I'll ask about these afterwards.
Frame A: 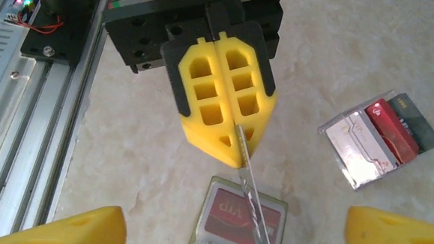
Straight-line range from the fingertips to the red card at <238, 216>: 27.3cm.
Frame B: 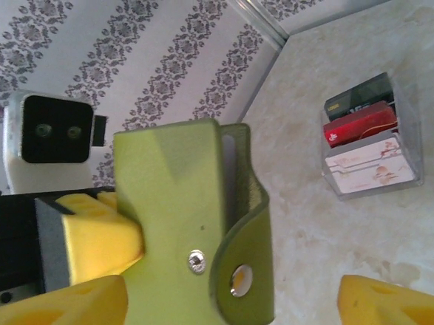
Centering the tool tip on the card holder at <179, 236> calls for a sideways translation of 2.1cm to the left.
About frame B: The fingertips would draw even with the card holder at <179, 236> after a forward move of 2.6cm.
